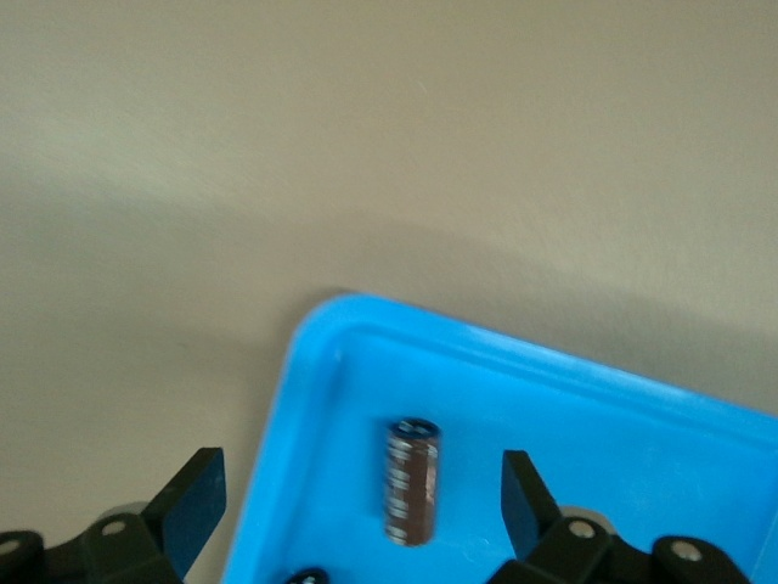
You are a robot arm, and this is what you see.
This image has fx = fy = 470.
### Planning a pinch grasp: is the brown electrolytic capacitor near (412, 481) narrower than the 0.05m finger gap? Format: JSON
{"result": true}

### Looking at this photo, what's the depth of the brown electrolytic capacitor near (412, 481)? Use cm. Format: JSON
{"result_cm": 25.0}

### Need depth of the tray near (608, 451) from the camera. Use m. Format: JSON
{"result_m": 0.278}

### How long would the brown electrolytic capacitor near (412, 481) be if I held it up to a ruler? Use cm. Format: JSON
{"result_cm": 6.8}

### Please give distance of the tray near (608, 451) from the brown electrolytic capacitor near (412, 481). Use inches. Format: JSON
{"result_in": 4.7}

